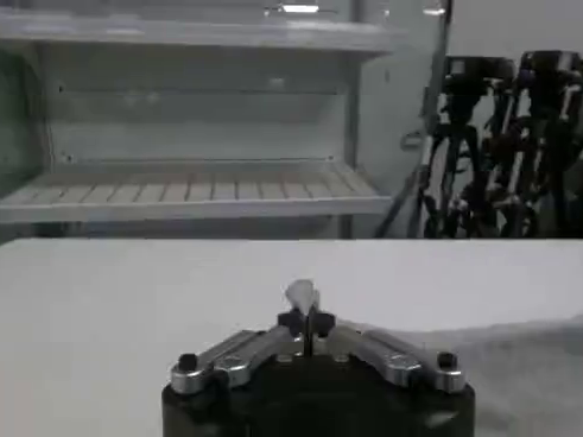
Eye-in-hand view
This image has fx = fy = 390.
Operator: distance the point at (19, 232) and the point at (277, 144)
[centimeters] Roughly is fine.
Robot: About 73 centimeters.
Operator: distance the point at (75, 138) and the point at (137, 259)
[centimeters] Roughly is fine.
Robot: About 83 centimeters.
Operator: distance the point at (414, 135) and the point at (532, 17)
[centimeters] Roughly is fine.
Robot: About 107 centimeters.
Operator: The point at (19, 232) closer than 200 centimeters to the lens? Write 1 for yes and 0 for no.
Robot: 1
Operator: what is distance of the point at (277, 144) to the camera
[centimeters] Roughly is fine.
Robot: It's 124 centimeters away.
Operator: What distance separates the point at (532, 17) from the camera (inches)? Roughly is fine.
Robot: I'd estimate 58 inches.
